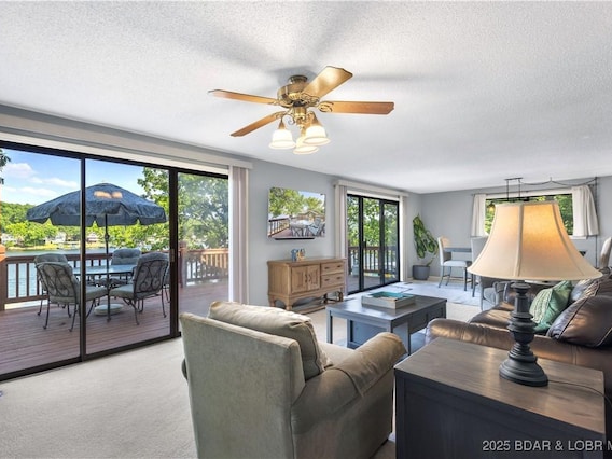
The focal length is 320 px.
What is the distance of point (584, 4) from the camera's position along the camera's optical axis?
152 centimetres

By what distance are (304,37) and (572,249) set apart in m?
1.57

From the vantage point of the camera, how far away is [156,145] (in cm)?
333

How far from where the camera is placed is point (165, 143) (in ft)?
11.3

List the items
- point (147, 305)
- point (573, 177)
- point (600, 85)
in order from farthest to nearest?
point (573, 177)
point (147, 305)
point (600, 85)

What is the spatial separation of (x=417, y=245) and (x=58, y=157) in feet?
24.9

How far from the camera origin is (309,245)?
5.35 m

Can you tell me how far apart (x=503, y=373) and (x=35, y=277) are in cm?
377

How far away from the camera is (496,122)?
3.13m

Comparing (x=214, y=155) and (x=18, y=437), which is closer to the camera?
(x=18, y=437)

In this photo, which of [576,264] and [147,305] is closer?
[576,264]

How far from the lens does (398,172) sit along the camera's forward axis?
557 cm

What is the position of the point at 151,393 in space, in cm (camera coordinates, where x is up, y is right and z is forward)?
(-124, -118, 236)

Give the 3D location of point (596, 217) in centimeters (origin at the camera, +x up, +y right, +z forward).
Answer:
(24, 554, 637)

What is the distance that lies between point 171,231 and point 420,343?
120 inches

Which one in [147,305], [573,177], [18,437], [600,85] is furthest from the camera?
[573,177]

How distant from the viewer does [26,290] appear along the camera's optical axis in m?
2.95

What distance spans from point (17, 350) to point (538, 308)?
4504 millimetres

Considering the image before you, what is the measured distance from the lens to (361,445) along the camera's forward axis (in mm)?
1647

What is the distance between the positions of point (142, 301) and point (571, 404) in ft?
12.9

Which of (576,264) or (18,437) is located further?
(18,437)

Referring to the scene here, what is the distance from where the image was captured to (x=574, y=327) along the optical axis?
1625 mm

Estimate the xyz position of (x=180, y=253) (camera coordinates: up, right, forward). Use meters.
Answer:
(-0.29, -1.52, 3.77)
